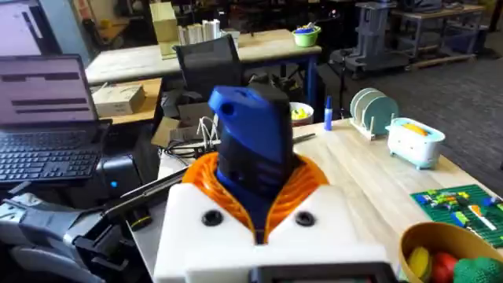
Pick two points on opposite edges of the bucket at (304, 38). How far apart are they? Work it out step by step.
Actual size ≈ 16.2 cm
Edges: (295, 40), (317, 35)
Size in pixels = √((317 − 295)² + (40 − 35)²) = 23 px
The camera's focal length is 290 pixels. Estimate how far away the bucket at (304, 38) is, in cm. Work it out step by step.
Distance from the camera = focal length × actual size ÷ size in pixels = 290 × 16.2 ÷ 23 = 204.3 cm
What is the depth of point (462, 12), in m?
3.427
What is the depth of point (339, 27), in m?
3.781
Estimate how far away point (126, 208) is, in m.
0.303
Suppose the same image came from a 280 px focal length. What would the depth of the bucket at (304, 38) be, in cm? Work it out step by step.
Distance from the camera = focal length × actual size ÷ size in pixels = 280 × 16.2 ÷ 23 = 197.2 cm
